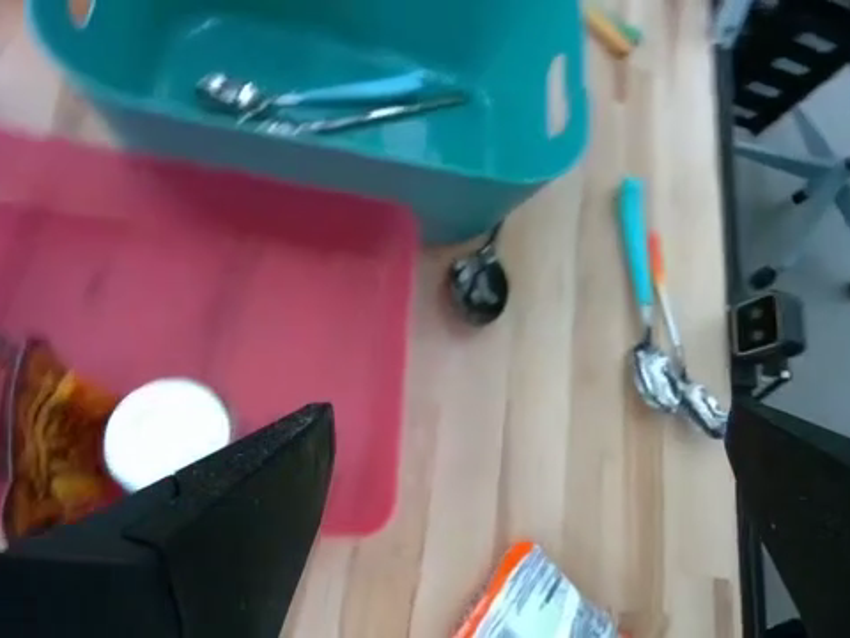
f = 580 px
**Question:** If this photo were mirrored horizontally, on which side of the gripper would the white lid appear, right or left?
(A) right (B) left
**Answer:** (A) right

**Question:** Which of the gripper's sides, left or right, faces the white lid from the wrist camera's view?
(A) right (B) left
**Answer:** (B) left

